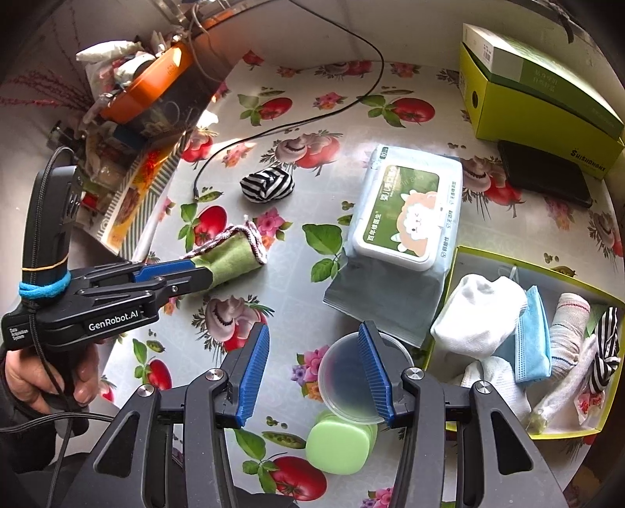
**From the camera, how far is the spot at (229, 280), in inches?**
The spot at (229, 280) lies at roughly 11.3 inches from the camera.

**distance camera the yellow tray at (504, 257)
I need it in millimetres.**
From where the picture was taken, the yellow tray at (504, 257) is about 163 millimetres away.

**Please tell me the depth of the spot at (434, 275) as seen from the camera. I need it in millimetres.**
From where the picture was taken, the spot at (434, 275) is about 157 millimetres away.

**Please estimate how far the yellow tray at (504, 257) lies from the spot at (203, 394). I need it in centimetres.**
Between the yellow tray at (504, 257) and the spot at (203, 394), the distance is 23.3 centimetres.

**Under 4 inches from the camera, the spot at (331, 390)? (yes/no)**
No

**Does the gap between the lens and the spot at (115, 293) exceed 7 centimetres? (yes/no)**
Yes

